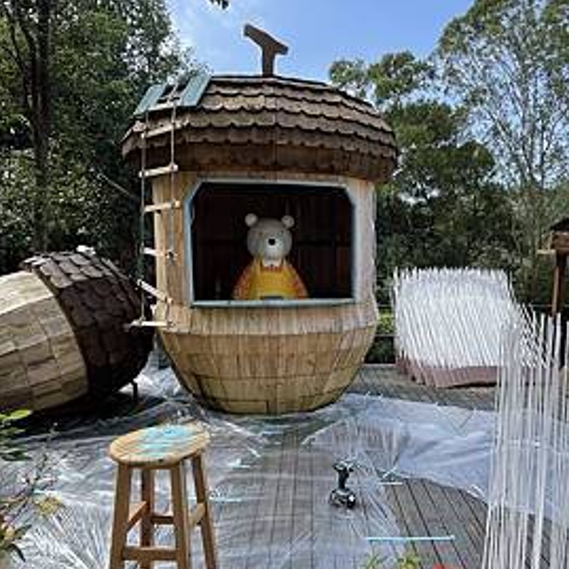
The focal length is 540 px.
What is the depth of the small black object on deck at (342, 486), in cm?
316.4
